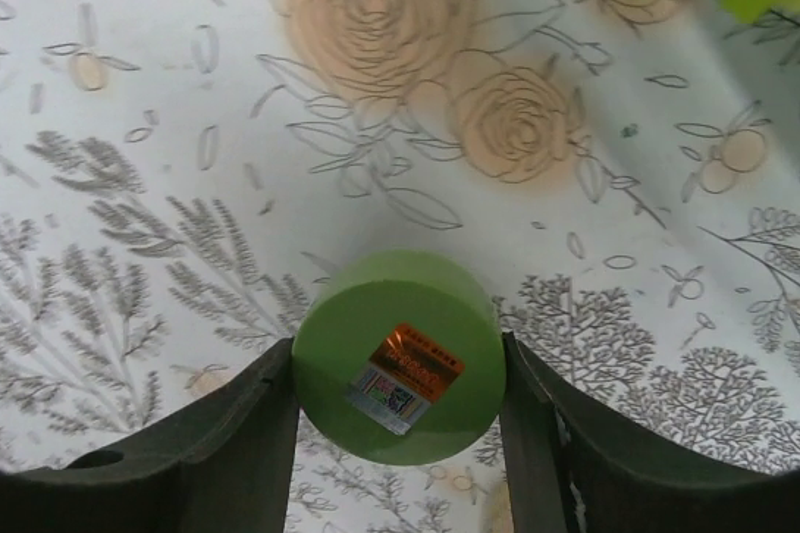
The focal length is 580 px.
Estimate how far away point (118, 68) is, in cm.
14.4
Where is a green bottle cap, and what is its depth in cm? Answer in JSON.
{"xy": [398, 351], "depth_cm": 12.9}
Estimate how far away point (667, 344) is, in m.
0.157
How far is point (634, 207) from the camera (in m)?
0.141
